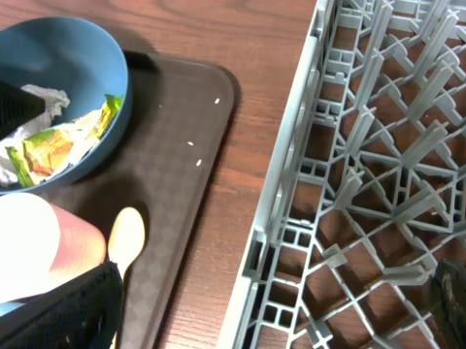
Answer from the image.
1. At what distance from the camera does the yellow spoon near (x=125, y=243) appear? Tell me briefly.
293 millimeters, roughly.
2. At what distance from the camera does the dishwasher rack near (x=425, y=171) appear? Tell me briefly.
296 millimeters, roughly.
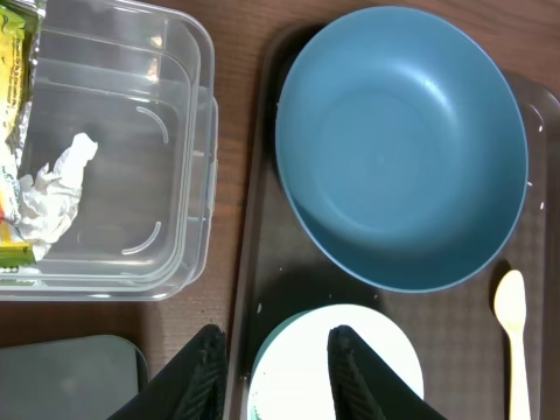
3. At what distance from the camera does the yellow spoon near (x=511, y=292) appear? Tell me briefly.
325 millimeters, roughly.
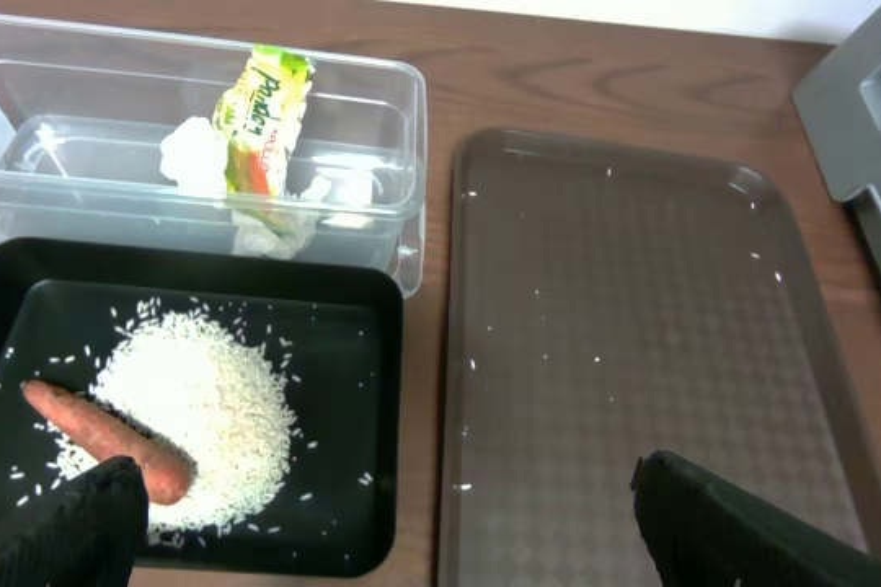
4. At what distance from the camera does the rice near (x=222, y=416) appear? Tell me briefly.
341 millimeters, roughly.
